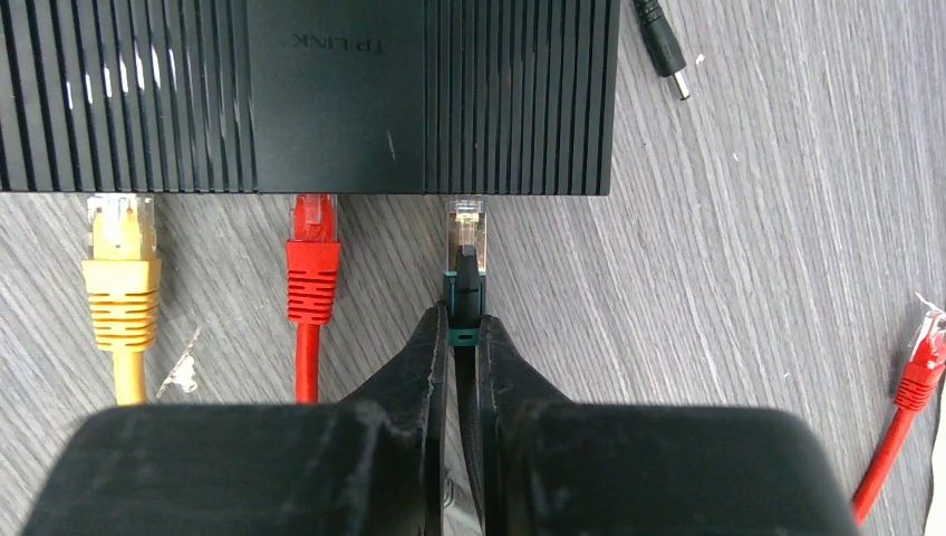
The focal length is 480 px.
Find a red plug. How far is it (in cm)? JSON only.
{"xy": [314, 248], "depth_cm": 12.3}
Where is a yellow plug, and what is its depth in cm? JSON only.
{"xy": [123, 267], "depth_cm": 11.4}
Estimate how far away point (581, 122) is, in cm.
12.5
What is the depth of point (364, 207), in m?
0.140
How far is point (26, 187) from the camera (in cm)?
10.2
